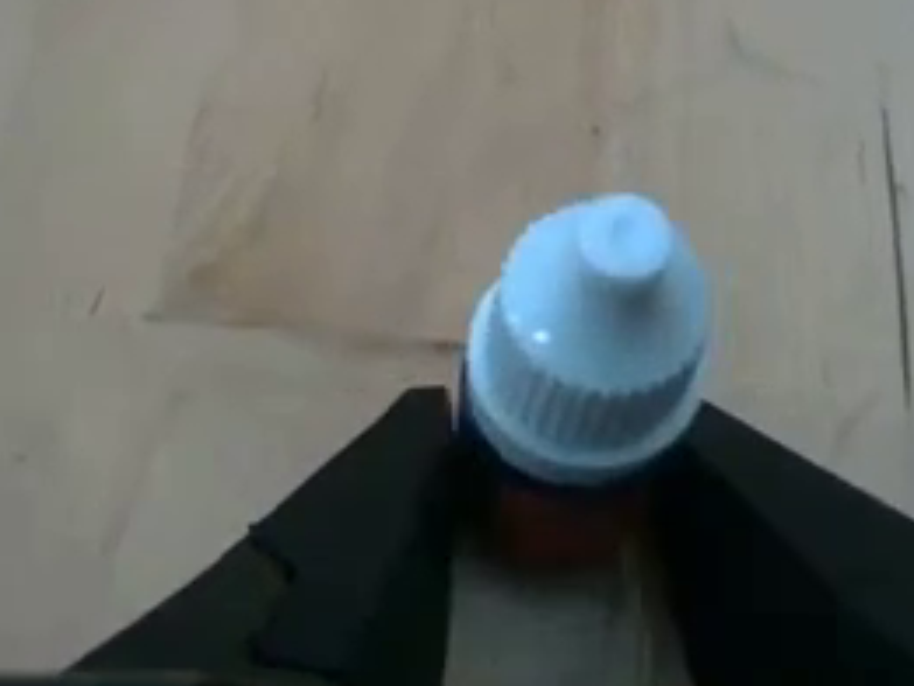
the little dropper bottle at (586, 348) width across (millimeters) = 18
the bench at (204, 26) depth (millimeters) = 135
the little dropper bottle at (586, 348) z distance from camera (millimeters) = 79
